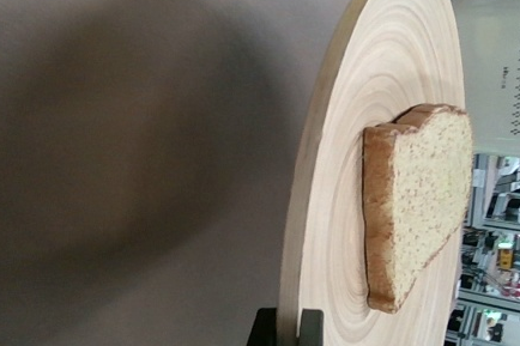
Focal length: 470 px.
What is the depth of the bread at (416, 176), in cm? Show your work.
True size ~ 10.6 cm
Endpoints: (416, 105), (416, 277)
Apparent size = 277 - 105 = 172 px
Distance from the camera = focal length * true size / apparent size = 470 * 10.6 / 172 = 29.0 cm
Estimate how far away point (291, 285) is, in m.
0.145
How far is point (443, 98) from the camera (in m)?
0.338
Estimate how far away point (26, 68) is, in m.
0.169
